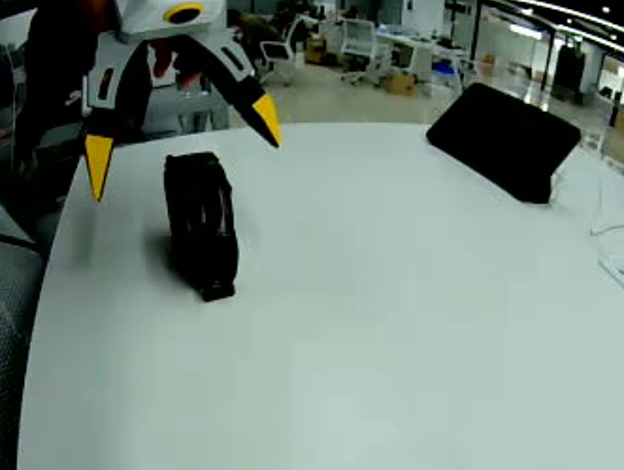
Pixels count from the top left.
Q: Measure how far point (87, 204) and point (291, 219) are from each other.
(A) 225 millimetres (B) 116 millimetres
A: A
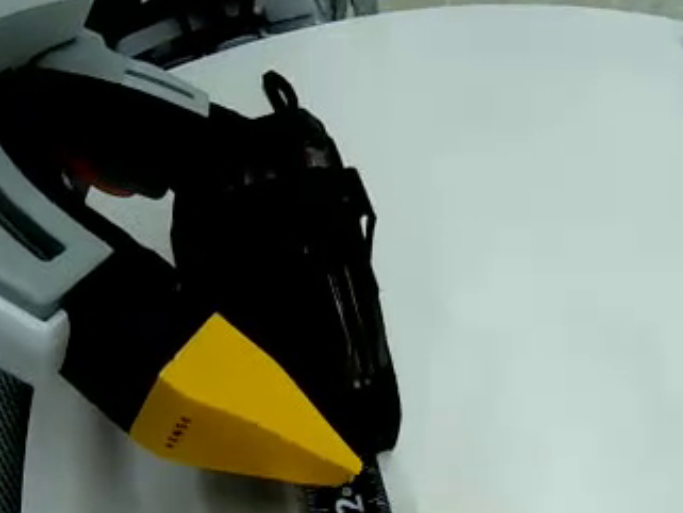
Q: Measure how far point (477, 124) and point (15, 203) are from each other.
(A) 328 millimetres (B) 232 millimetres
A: B
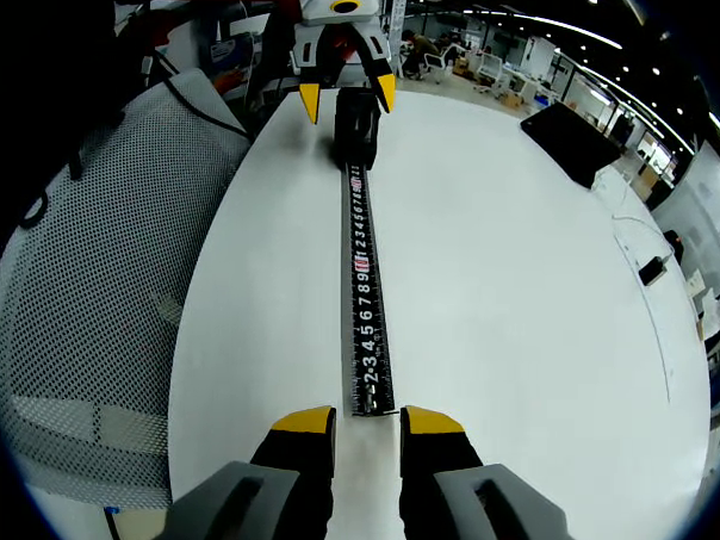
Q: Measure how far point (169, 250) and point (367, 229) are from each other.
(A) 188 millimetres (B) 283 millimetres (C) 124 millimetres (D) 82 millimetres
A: A
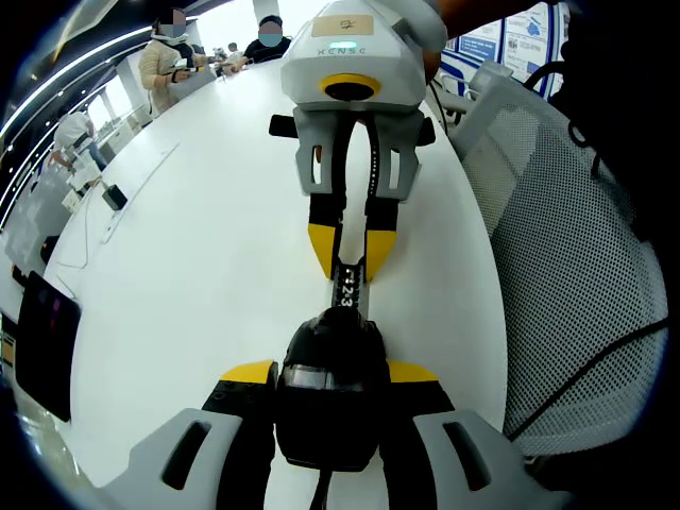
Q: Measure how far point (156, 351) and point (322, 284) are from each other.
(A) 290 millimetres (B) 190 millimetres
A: B
